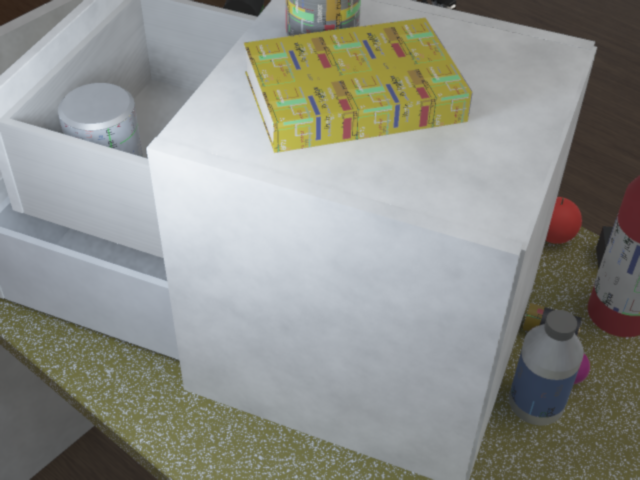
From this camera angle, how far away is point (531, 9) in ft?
10.05

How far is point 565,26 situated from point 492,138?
2.37 meters

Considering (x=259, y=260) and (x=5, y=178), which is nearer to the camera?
(x=259, y=260)

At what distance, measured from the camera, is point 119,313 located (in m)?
1.02

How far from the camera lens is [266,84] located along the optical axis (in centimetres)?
79.2

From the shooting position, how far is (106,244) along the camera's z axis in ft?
3.80

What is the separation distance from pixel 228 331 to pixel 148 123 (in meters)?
0.29

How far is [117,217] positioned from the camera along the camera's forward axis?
90.4 cm

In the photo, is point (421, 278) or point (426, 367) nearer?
point (421, 278)

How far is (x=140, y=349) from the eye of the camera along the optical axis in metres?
1.07

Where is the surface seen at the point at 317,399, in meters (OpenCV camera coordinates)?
(-0.003, 0.161, 0.938)

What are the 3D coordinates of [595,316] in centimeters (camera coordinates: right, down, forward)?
(32.5, 9.0, 109.6)

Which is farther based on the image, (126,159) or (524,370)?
(524,370)

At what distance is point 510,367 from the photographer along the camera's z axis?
1056 millimetres

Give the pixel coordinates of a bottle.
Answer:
(546,370)

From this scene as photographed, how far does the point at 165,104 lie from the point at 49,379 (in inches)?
13.46

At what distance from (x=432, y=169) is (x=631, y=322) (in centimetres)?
43.0

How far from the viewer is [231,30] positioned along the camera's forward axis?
3.356 feet
